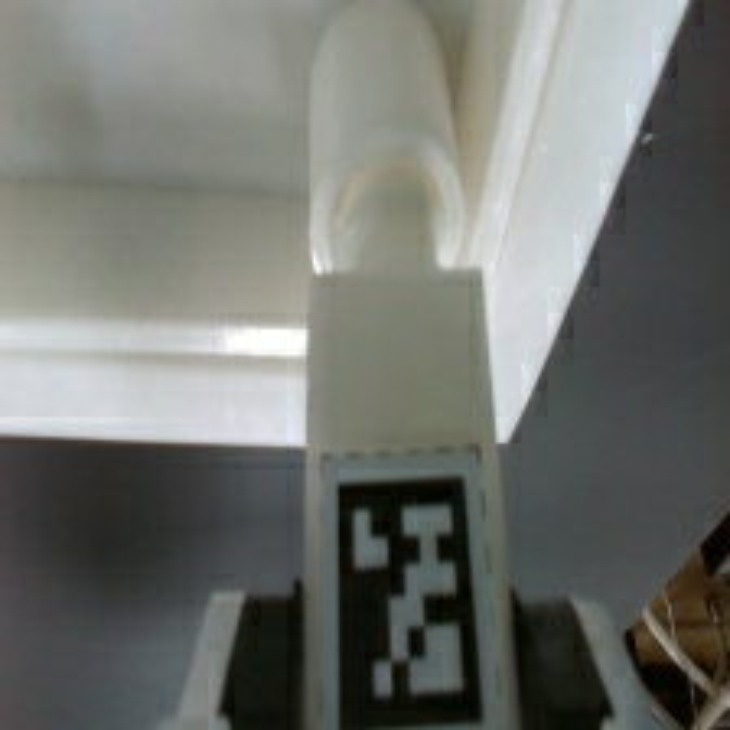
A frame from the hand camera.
nearer item, pixel column 37, row 99 vs pixel column 399, row 210 - Pixel column 399, row 210
measured depth of pixel column 262, row 643 - 3 inches
pixel column 568, row 223 distance to camera - 4 inches
larger camera distance pixel column 640, row 405 or pixel column 115, row 223 - Pixel column 640, row 405
estimated depth of pixel column 399, row 620 - 3 inches
